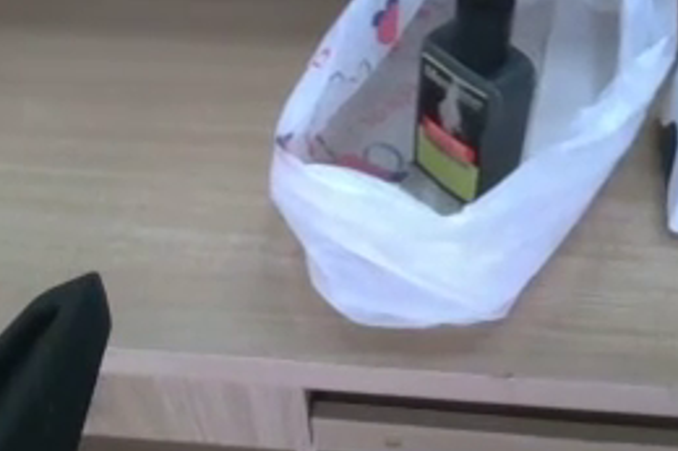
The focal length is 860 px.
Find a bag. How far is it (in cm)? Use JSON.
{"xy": [418, 267], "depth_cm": 42.7}
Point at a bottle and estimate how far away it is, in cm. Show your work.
Pixel: (475, 69)
Opposite edges: (417, 83), (531, 99)
Size in the image = √((531 - 417)² + (99 - 83)²) = 115 px
True size ≈ 6.5 cm
Distance from the camera = focal length · true size / size in the image = 860 · 6.5 / 115 = 48.6 cm
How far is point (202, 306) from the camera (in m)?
0.485
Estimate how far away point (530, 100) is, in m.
0.470
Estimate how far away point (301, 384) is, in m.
0.479
